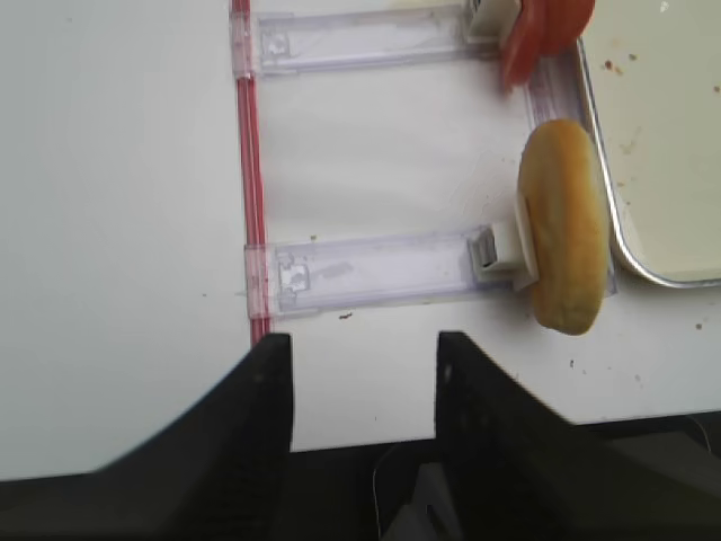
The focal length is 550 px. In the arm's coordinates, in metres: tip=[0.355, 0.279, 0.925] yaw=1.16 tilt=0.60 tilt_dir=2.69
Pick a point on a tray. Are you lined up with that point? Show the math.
Tray: pixel (631, 253)
Spot straight below the gripper: (352, 370)
Gap right in the image ≈ 0.151 m
Gap up in the image ≈ 0.060 m
Image right, in the arm's axes = (cos(yaw), sin(yaw)) = (cos(1.16), sin(1.16)) = (0.399, 0.917)
Image up, in the arm's axes = (-sin(yaw), cos(yaw)) = (-0.917, 0.399)
Move = gap right × image right + gap up × image up = 0.151 × (0.399, 0.917) + 0.060 × (-0.917, 0.399) = (0.005, 0.162) m
New position = tip + move = (0.355, 0.279) + (0.005, 0.162) = (0.360, 0.441) m
Length of the move = √(0.005² + 0.162²) = 0.162 m
Lined up (within 0.02 m)? 0.162 ≥ 0.02, so no
